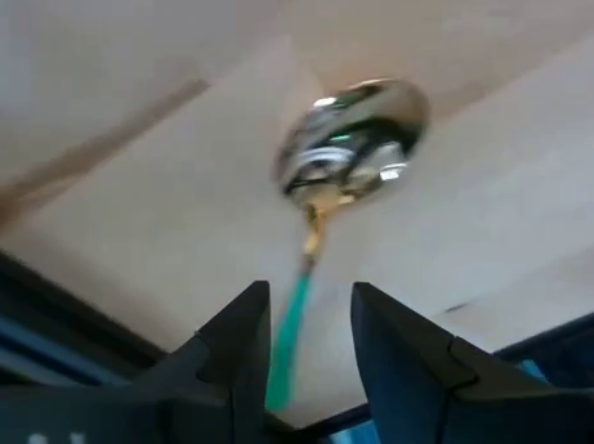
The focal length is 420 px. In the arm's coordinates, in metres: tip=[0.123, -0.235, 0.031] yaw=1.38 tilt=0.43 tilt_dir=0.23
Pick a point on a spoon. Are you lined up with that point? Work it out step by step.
Spoon: at (352, 125)
Spot straight below the gripper: (279, 182)
Offset right in the image ~ 0.024 m
Offset up in the image ~ 0.021 m
Image right, in the arm's axes = (cos(yaw), sin(yaw)) = (cos(1.38), sin(1.38)) = (0.190, 0.982)
Image up, in the arm's axes = (-sin(yaw), cos(yaw)) = (-0.982, 0.190)
Move = offset right * image right + offset up * image up = 0.024 * (0.190, 0.982) + 0.021 * (-0.982, 0.190) = (-0.016, 0.028) m
Goal = tip + move = (0.123, -0.235) + (-0.016, 0.028) = (0.107, -0.207) m
Distance to move = sqrt((-0.016)**2 + 0.028**2) = 0.032 m
Lined up (within 0.02 m)? 0.032 >= 0.02, so no
